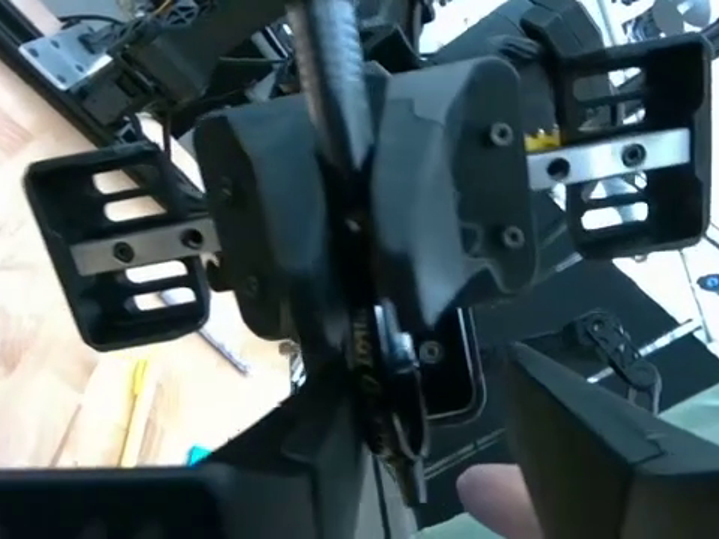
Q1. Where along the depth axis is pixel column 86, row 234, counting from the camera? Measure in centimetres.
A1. 14.5

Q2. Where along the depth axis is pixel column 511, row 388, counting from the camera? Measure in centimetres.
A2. 9.4

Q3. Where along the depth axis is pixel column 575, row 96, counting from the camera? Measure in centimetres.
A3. 13.5

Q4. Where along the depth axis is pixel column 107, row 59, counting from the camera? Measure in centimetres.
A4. 60.0

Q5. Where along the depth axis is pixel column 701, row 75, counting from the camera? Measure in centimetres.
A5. 12.0

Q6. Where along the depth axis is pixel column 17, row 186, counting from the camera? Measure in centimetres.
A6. 41.8

